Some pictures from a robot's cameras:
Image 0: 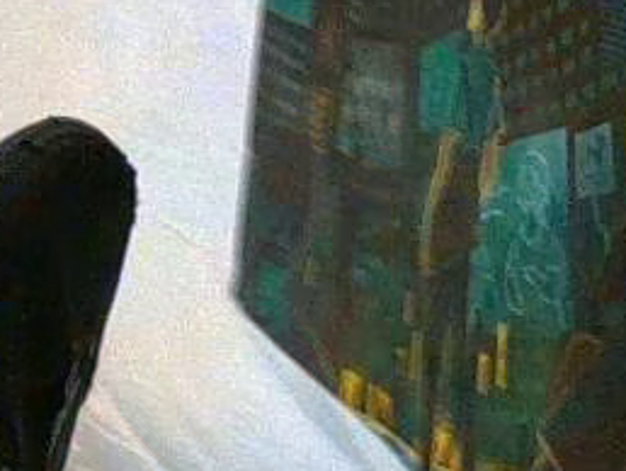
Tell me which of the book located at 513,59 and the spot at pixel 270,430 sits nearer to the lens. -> book located at 513,59
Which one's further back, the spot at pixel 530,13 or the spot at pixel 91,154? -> spot at pixel 530,13
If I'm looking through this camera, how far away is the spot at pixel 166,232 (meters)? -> 0.302
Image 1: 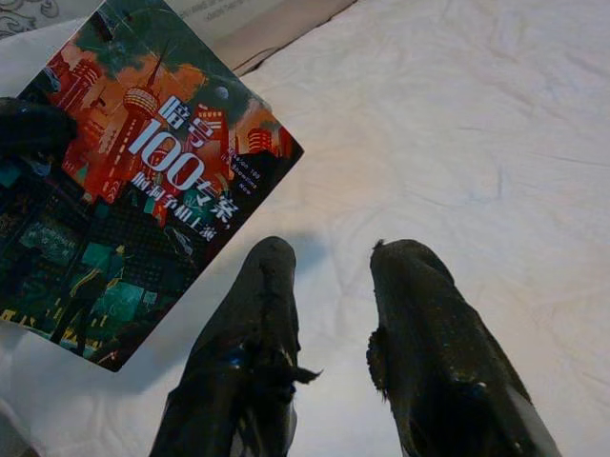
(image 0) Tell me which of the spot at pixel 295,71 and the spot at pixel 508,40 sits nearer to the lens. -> spot at pixel 508,40
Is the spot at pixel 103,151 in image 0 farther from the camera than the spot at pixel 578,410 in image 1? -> Nope
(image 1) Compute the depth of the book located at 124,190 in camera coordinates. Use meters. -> 0.243
